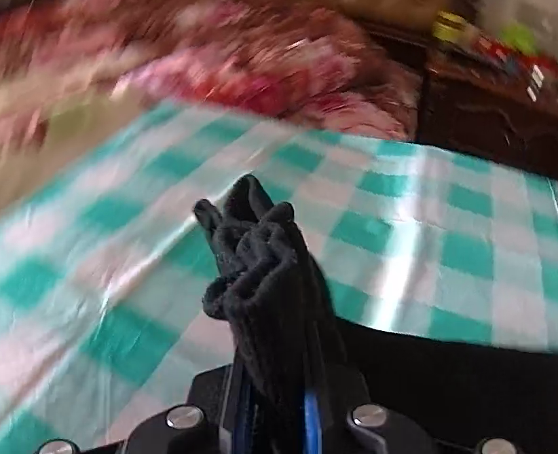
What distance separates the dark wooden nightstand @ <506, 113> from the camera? 975 mm.
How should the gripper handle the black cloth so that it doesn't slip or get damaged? Hold the gathered folds firmly but gently, and lift slowly so the cloth doesn't snag or slip.
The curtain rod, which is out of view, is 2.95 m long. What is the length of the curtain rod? The curtain rod is 2.95 m long.
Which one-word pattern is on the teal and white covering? Checked
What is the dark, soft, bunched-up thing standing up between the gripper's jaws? It is a piece of black fabric, gathered into folds.
